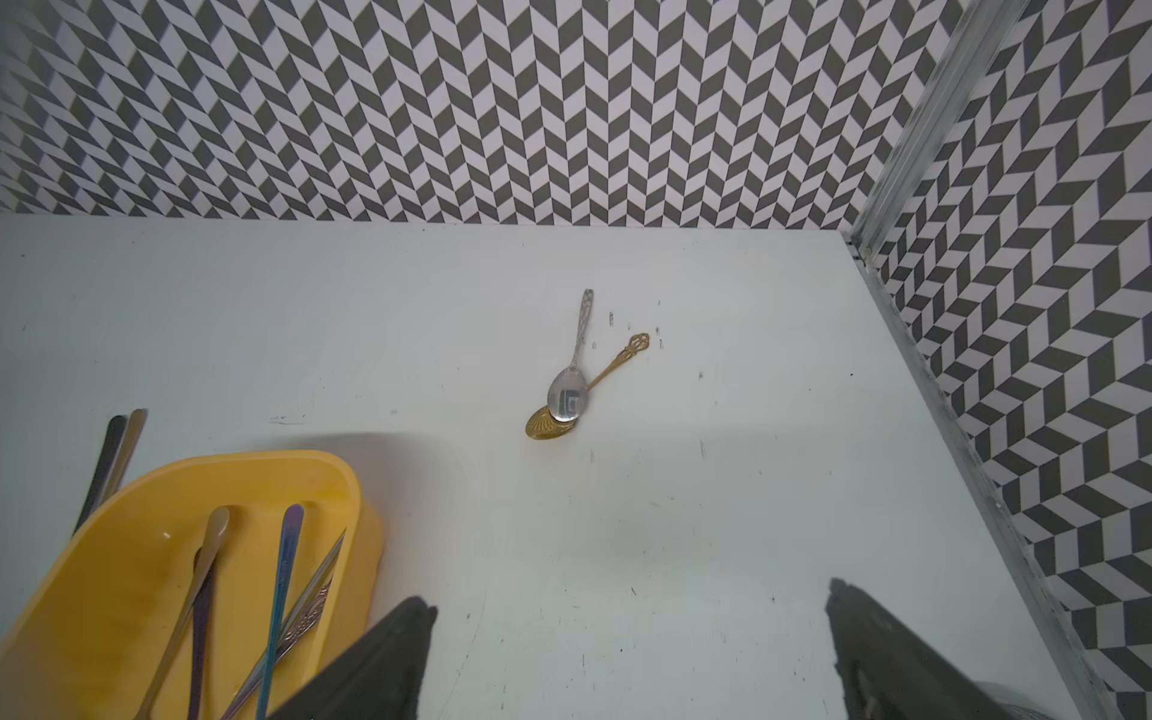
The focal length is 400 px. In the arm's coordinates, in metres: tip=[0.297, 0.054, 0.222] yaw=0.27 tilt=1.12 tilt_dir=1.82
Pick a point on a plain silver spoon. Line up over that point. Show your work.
Plain silver spoon: at (570, 389)
Spot straight below the gripper: (594, 675)
Error right in the image ≈ -0.026 m
Error up in the image ≈ 0.210 m
Image right, in the arm's axes = (cos(yaw), sin(yaw)) = (cos(0.27), sin(0.27)) = (0.964, 0.267)
Image up, in the arm's axes = (-sin(yaw), cos(yaw)) = (-0.267, 0.964)
Move = error right * image right + error up * image up = -0.026 * (0.964, 0.267) + 0.210 * (-0.267, 0.964) = (-0.081, 0.195) m
Target = tip + move = (0.297, 0.054) + (-0.081, 0.195) = (0.216, 0.249) m
Length of the move = sqrt((-0.081)^2 + 0.195^2) = 0.211 m
Lined up before moving (within 0.02 m)? 0.211 >= 0.02, so no
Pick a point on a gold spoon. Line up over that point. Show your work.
Gold spoon: at (617, 362)
Spot straight below the gripper: (594, 675)
Error right in the image ≈ 0.019 m
Error up in the image ≈ 0.246 m
Image right, in the arm's axes = (cos(yaw), sin(yaw)) = (cos(0.27), sin(0.27)) = (0.964, 0.267)
Image up, in the arm's axes = (-sin(yaw), cos(yaw)) = (-0.267, 0.964)
Move = error right * image right + error up * image up = 0.019 * (0.964, 0.267) + 0.246 * (-0.267, 0.964) = (-0.047, 0.242) m
Target = tip + move = (0.297, 0.054) + (-0.047, 0.242) = (0.250, 0.296) m
Length of the move = sqrt((-0.047)^2 + 0.242^2) = 0.247 m
Lined up before moving (within 0.02 m)? 0.247 >= 0.02, so no
